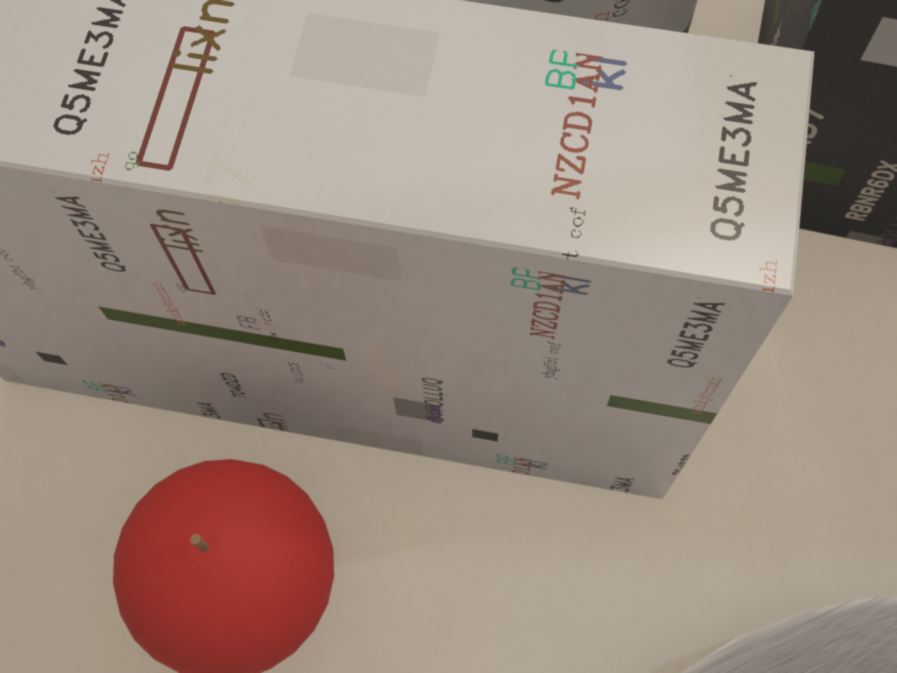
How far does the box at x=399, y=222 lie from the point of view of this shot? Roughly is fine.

around 0.22 m

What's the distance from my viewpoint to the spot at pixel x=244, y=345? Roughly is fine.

around 0.29 m

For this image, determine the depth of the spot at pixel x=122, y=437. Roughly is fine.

around 0.37 m

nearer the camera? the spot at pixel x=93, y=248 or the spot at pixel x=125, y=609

the spot at pixel x=93, y=248

